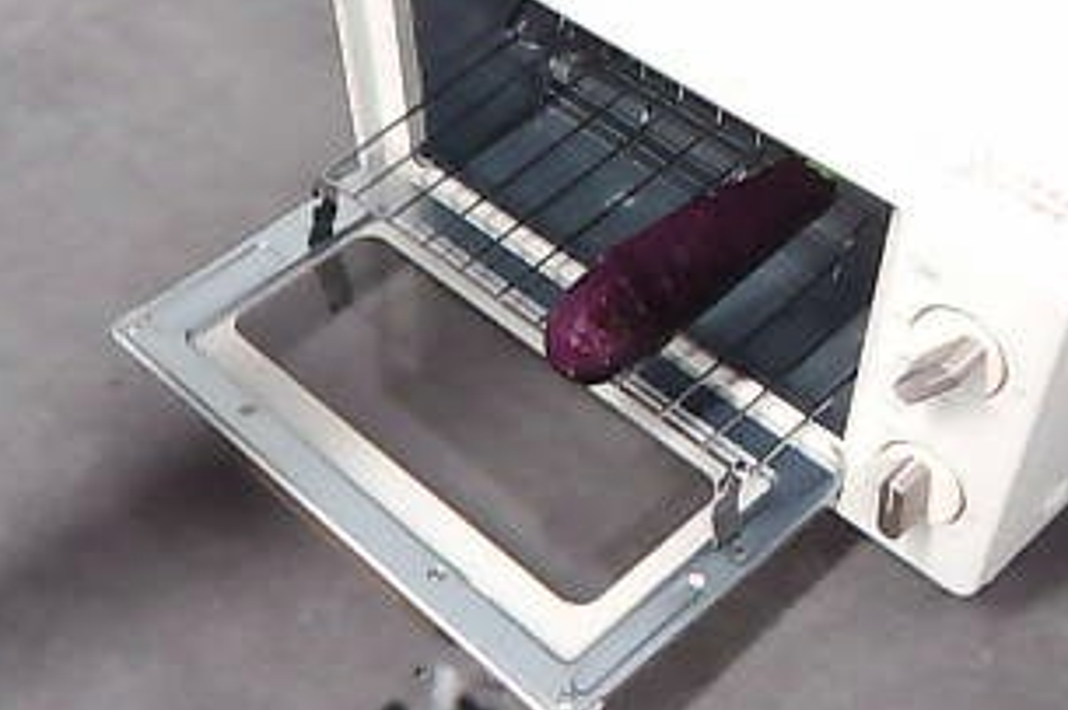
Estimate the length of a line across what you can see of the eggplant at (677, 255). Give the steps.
Real span ~ 3.7 cm
Endpoints: (652, 226), (713, 298)
Span in the image = sqrt((713 - 652)**2 + (298 - 226)**2) = 94 px
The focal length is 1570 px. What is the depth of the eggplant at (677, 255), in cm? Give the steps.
Depth = focal length * real span / span in the image = 1570 * 3.7 / 94 = 61.8 cm
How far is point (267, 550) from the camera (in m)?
0.685
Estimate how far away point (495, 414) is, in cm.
72.4
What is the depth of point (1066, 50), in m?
0.542
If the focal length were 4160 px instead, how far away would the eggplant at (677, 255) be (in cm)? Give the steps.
Depth = focal length * real span / span in the image = 4160 * 3.7 / 94 = 163.7 cm
